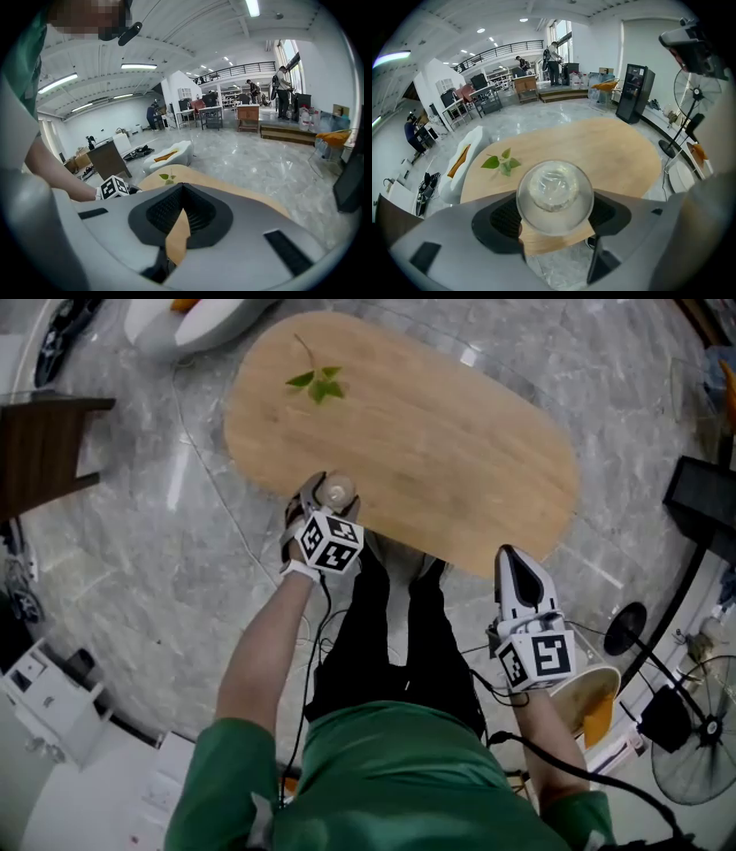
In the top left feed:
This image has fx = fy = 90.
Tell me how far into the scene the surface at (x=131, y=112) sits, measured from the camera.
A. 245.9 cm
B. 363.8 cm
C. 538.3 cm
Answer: C
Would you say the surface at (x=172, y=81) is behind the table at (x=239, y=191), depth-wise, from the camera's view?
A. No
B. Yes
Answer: B
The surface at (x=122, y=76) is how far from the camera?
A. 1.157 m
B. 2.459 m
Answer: B
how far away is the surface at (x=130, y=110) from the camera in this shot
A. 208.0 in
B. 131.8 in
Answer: A
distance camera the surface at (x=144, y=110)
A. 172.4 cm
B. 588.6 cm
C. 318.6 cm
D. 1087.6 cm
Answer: B
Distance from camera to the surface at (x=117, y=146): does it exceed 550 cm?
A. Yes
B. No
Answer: B
